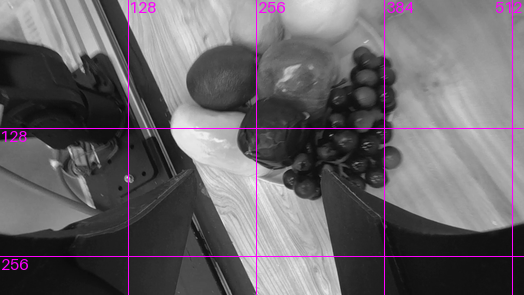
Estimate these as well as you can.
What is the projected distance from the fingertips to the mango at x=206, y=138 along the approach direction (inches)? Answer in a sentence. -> Projected onto the approach axis, the distance from the fingertips to the mango at x=206, y=138 comes to 3.5 inches.
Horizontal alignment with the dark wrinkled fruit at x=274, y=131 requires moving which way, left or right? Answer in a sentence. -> To reach the dark wrinkled fruit at x=274, y=131, the hand has to go right.
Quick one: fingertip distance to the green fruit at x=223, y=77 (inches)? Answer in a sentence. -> Measured at the fingertips, my distance to the green fruit at x=223, y=77 is 5.4 inches.
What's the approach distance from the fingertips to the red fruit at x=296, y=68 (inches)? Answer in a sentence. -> In the pointing direction, the distance still to close between the jaws and the red fruit at x=296, y=68 is 4.3 inches.
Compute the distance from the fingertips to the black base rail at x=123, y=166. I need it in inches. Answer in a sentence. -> Distance from the claw tips to the black base rail at x=123, y=166 is estimated at 10.4 inches.
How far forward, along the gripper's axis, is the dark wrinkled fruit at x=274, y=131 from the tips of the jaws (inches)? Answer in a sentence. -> Measured along the approach axis, the fingertips are short of the dark wrinkled fruit at x=274, y=131 by 2.4 inches.
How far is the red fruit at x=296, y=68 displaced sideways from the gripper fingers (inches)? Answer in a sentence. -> In the left-right direction, the red fruit at x=296, y=68 is displaced from the claw by 1.3 inches to the right.
